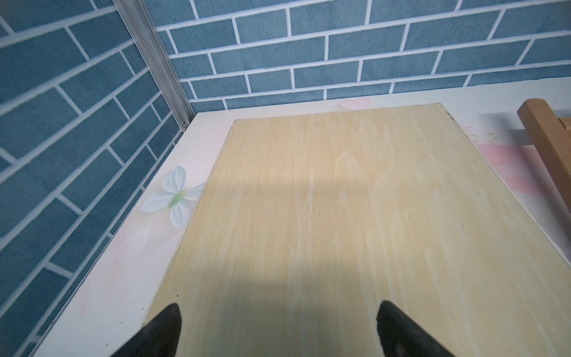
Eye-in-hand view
Operator: From the wrist camera view, how far is the board at (339, 200) from the fingertips?
Options: 13 cm | 7 cm
Robot: 13 cm
